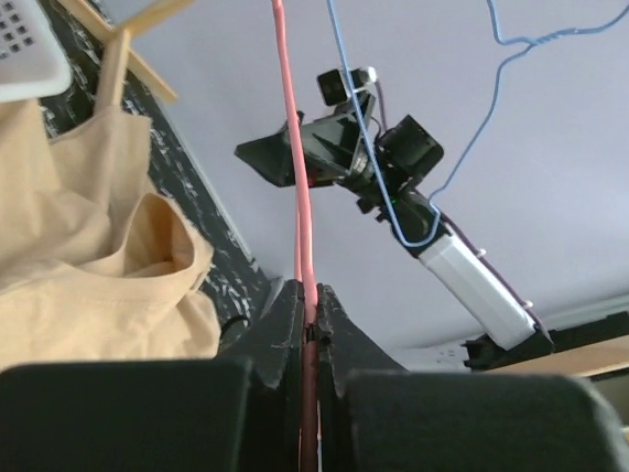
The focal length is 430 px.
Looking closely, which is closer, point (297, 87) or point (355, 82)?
point (355, 82)

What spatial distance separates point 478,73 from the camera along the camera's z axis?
2.419ft

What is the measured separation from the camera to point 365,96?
47.0 cm

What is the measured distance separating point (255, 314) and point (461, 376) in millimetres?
782

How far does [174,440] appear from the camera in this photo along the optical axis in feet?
0.104

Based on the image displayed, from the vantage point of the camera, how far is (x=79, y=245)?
40.7cm

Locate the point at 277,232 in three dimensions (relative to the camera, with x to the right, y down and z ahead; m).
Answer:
(-0.079, -0.008, 0.911)

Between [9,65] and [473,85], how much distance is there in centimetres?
67.2

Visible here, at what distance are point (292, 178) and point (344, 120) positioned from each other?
0.099 metres

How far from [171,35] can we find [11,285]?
0.611m

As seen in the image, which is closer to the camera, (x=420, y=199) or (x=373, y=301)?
(x=420, y=199)

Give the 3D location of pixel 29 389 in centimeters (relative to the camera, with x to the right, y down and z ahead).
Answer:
(-2.2, 1.2, 3.2)

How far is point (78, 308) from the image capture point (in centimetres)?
35.8

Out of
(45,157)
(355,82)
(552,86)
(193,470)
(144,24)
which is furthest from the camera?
(552,86)

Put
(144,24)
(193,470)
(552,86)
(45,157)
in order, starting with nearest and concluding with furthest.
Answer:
1. (193,470)
2. (45,157)
3. (144,24)
4. (552,86)

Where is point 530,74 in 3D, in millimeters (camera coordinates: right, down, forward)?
(369, -276, 722)

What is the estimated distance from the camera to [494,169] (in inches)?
31.58

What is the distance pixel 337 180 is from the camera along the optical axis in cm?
49.9

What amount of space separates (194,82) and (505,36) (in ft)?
1.825

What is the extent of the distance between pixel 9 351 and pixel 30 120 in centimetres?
21.5

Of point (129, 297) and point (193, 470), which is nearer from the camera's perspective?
point (193, 470)

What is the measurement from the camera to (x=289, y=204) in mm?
881

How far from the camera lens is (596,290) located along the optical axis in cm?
88.5
